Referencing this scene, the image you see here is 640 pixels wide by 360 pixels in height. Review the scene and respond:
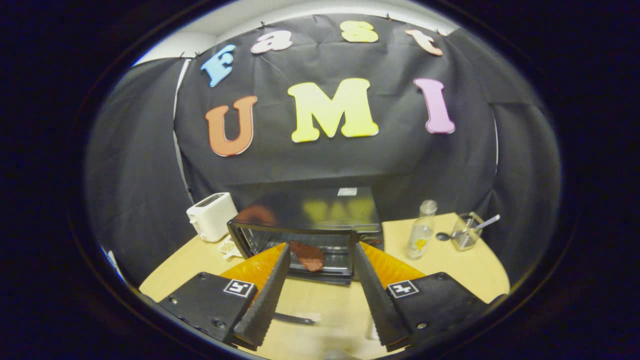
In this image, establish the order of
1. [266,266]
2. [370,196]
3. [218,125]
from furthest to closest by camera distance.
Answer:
[218,125], [370,196], [266,266]

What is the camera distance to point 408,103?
51.4 centimetres

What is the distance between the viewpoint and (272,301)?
0.236 feet

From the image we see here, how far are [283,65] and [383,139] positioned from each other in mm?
592

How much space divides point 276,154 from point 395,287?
26.51 inches

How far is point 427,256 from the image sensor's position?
0.343m

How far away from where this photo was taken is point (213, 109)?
0.629 meters

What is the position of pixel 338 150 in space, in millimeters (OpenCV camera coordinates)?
(73, -155, 625)

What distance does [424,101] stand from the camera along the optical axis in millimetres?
490

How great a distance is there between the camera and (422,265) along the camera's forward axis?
0.318 metres

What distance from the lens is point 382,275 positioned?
0.085 m

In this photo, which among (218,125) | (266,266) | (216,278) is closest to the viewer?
(216,278)

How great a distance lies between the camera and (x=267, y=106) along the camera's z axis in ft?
1.971

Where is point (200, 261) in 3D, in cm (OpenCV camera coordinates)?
(-43.8, 31.9, 39.4)

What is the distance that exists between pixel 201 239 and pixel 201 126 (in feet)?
2.236

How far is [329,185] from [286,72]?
619mm

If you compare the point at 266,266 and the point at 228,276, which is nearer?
the point at 228,276

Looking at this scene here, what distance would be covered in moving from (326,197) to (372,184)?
0.300m

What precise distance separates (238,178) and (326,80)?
2.164 ft

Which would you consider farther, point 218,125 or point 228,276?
point 218,125

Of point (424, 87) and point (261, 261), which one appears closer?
point (261, 261)

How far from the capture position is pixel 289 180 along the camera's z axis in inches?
26.96

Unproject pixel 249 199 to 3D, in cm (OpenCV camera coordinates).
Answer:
(-35.5, 8.5, 74.8)
